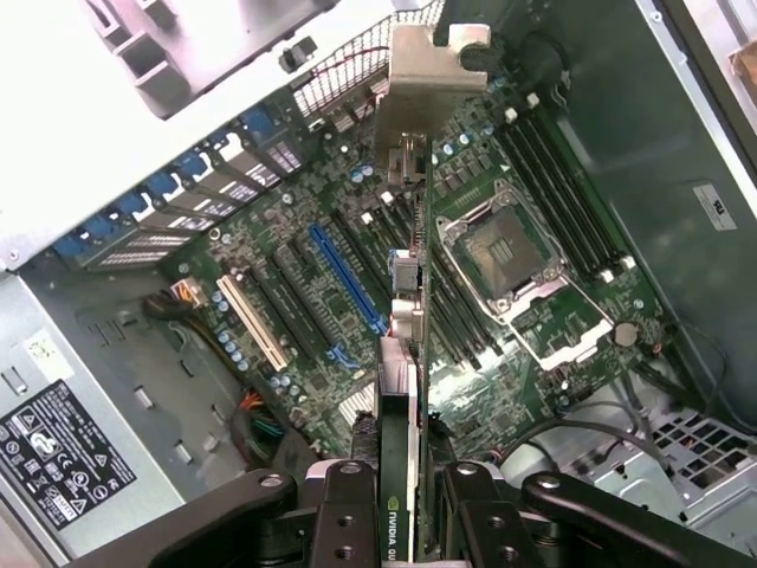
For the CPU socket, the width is 8.0 centimeters.
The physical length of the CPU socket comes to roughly 14.0 centimeters.
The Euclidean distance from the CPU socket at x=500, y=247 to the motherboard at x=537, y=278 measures 3.9 centimeters.
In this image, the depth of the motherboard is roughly 37.6 centimeters.
